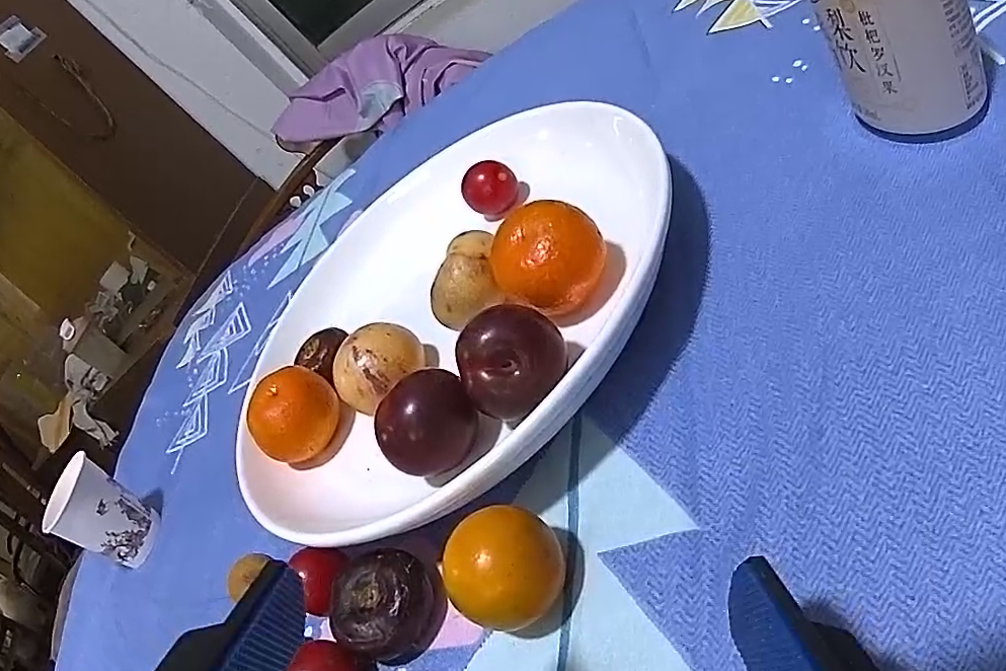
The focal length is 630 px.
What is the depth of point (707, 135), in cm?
27.8
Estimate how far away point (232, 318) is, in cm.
57.4
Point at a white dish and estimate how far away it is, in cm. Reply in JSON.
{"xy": [598, 156], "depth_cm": 28.7}
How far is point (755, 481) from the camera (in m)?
0.173
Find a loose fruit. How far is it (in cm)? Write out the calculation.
Position in the image: (507, 567)
Edges: (444, 548), (564, 588)
Apparent size = √((564 − 444)² + (588 − 548)²) = 126 px
Actual size ≈ 3.7 cm
Depth = focal length × actual size ÷ apparent size = 630 × 3.7 ÷ 126 = 18.5 cm
